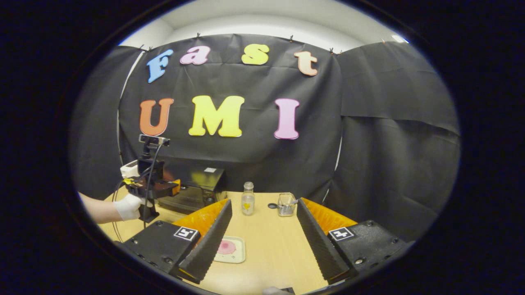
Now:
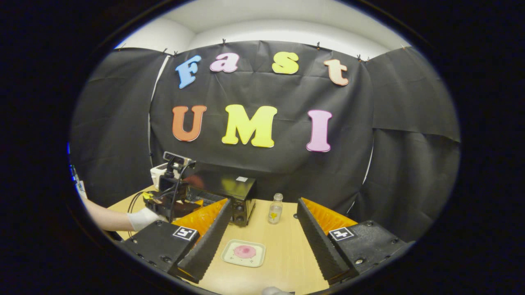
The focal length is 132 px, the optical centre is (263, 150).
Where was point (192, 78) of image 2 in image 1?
[162, 71]
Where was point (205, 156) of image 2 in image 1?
[172, 149]
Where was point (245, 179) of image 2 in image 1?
[213, 170]
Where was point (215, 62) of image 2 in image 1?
[185, 55]
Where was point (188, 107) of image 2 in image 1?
[156, 101]
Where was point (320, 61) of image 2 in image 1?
[291, 52]
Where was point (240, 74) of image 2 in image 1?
[209, 66]
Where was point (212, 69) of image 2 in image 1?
[182, 62]
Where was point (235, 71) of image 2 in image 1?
[204, 63]
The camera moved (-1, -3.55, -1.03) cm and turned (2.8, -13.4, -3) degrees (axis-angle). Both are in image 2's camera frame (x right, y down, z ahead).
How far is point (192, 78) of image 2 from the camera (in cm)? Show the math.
In image 1: (162, 71)
Lens distortion: too large to triangulate
Depth by eye ≈ 79.7 cm
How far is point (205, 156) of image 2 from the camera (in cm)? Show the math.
In image 1: (172, 149)
Lens distortion: too large to triangulate
Depth by eye ≈ 86.7 cm
